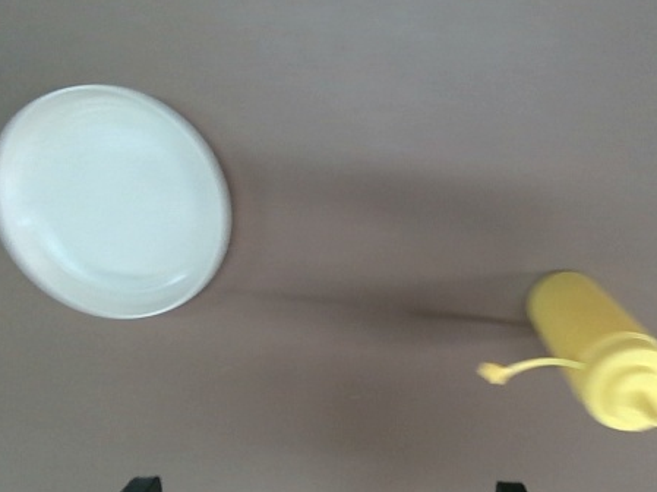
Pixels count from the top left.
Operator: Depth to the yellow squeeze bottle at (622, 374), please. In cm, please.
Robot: ~36.0 cm
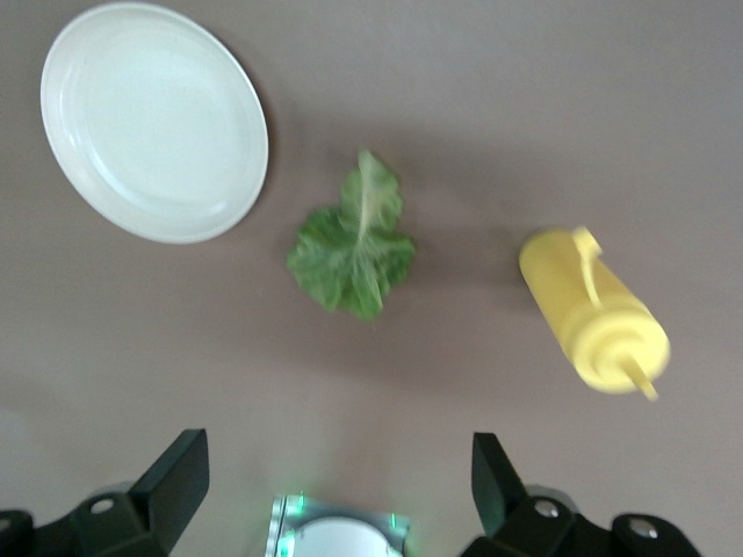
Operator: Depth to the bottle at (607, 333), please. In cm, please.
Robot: ~29.5 cm
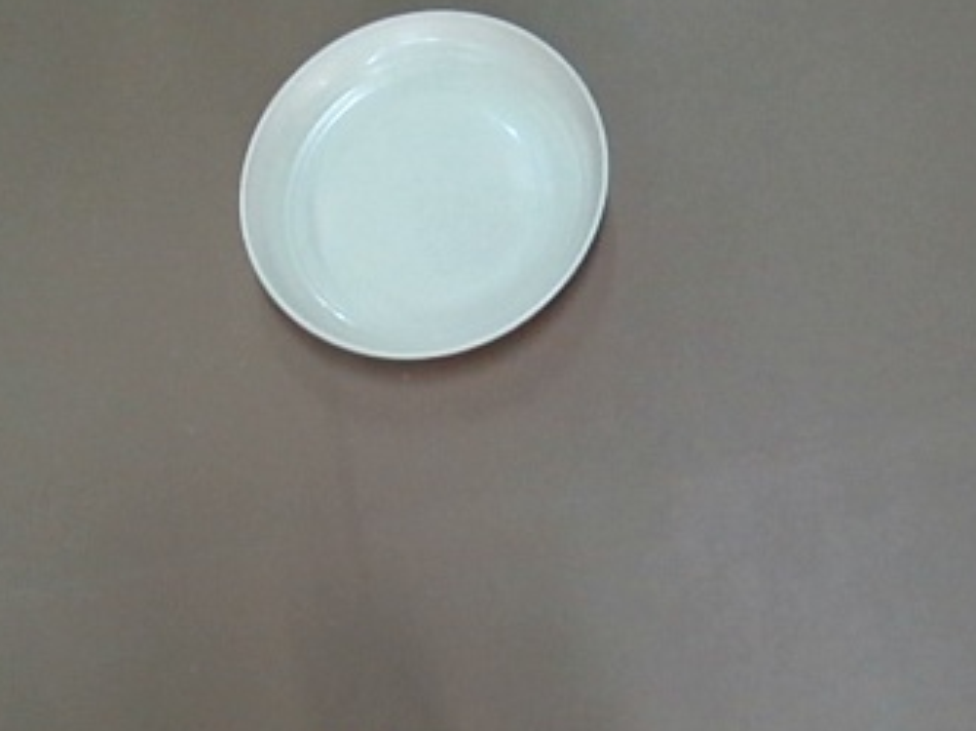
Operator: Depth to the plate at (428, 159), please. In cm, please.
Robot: ~61.6 cm
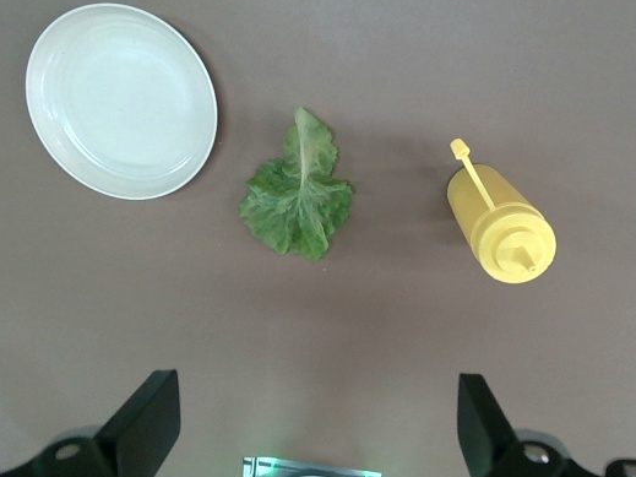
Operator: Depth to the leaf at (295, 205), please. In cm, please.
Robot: ~52.2 cm
